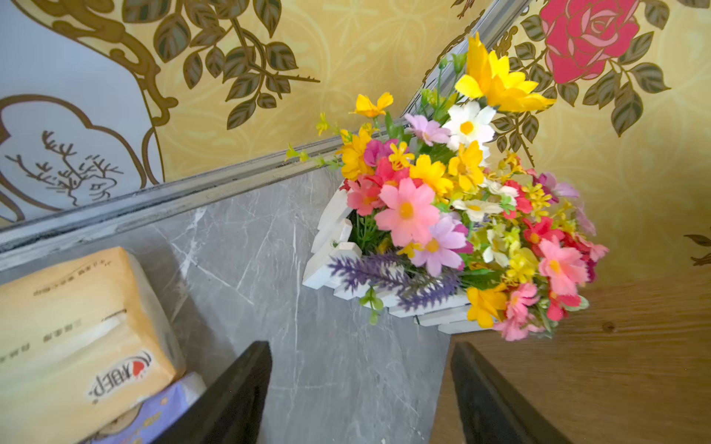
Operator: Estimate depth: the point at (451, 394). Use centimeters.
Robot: It's about 26.2 cm away.
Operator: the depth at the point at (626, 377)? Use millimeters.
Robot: Somewhere near 157 mm.
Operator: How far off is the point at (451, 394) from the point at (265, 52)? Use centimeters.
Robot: It comes to 37.8 cm.
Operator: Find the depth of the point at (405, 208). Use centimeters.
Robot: 13.0 cm, roughly.
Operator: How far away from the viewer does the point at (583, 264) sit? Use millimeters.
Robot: 152 mm or so.
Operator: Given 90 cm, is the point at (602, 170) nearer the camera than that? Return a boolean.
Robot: True
